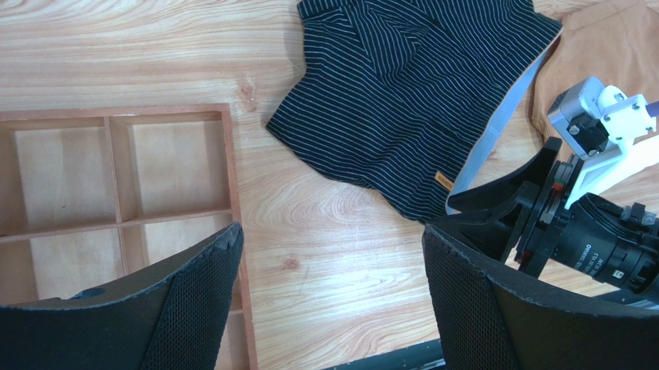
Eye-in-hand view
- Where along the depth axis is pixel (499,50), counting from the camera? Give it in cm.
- 39.0 cm.
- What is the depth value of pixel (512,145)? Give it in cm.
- 40.6 cm.
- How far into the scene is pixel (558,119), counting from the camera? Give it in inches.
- 8.2 in.
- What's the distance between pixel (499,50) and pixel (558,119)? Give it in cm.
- 22.4 cm.
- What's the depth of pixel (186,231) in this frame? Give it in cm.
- 30.9 cm.
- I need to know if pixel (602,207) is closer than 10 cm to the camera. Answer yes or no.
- No.
